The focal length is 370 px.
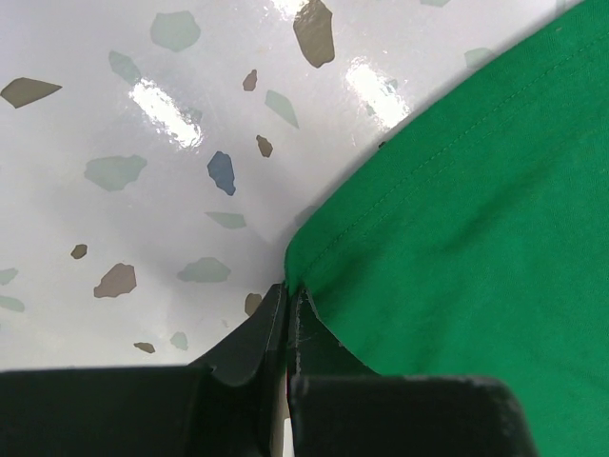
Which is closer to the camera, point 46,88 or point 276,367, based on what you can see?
point 276,367

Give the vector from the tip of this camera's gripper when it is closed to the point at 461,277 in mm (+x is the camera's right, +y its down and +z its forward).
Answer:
(71, -5, 5)

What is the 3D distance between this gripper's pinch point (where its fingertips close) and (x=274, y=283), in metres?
0.008

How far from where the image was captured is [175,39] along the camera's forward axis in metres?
0.115

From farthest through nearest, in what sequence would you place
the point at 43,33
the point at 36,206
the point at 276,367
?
the point at 36,206, the point at 43,33, the point at 276,367

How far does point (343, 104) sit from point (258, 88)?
29 millimetres

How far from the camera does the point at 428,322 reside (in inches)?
6.35

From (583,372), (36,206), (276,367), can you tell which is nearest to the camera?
(276,367)

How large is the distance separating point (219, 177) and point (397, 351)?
108 millimetres

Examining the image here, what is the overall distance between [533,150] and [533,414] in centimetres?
13.9

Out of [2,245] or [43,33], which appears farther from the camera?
[2,245]

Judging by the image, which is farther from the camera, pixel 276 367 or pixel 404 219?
pixel 404 219

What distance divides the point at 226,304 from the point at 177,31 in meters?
0.101

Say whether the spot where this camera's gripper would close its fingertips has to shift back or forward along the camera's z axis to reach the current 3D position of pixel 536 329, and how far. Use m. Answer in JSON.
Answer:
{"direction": "forward", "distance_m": 0.020}

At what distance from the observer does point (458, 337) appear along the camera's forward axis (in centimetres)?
16.6

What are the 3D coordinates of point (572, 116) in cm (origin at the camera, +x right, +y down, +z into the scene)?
(9.4, -4.1, 13.1)

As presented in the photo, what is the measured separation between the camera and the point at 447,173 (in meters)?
0.136

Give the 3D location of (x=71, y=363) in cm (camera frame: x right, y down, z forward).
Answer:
(-10.4, 5.7, 15.9)

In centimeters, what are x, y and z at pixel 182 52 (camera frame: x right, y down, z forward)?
(-4.1, -5.7, 11.7)

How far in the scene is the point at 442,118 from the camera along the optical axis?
0.130 meters

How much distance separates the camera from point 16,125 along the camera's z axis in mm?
122

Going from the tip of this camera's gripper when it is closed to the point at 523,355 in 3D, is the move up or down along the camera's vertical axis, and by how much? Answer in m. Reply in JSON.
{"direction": "down", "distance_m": 0.034}

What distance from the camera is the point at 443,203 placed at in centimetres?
14.1

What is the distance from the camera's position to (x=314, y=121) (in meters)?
0.128

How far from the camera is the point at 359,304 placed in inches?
6.06

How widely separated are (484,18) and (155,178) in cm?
12.4
